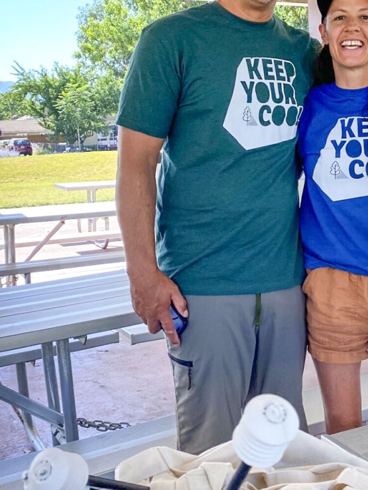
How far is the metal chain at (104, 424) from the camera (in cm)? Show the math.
Edges: (77, 421), (131, 426)
Actual size ≈ 25.2 cm
Size in the image = √((131 - 77)² + (426 - 421)²) = 54 px
Focal length ≈ 640 px
Distance = focal length · actual size / size in the image = 640 · 25.2 / 54 = 298.7 cm
